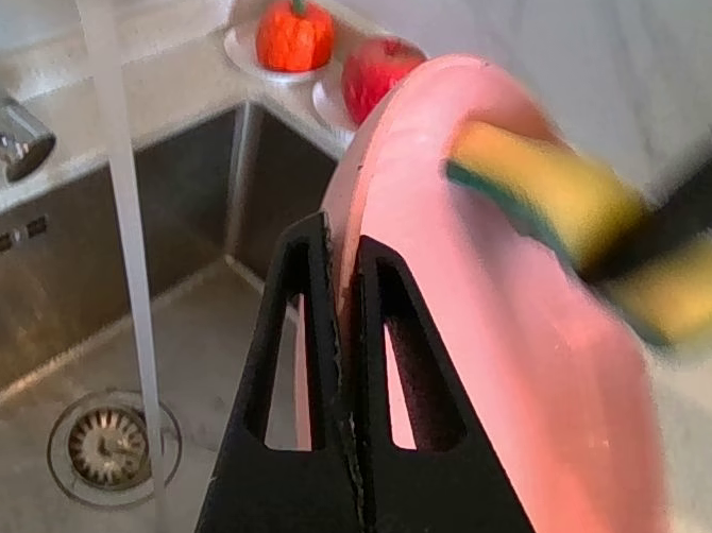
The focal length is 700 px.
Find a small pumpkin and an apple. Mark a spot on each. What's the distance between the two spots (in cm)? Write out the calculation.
Small pumpkin: pixel (295, 36), depth ~ 64.5 cm
Apple: pixel (386, 57), depth ~ 58.8 cm
Offset in the image plane ~ 8.3 cm
Depth offset = 64.5 - 58.8 = 5.7 cm
Total distance = sqrt(offset in the image plane**2 + depth offset**2) = sqrt(8.3**2 + 5.7**2) = 10.1 cm
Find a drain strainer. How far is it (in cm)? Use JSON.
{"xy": [98, 440], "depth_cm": 66.6}
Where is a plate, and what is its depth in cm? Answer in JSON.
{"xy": [239, 41], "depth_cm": 69.6}
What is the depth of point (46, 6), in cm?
56.8
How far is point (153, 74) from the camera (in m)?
0.654
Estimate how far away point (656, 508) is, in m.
0.238
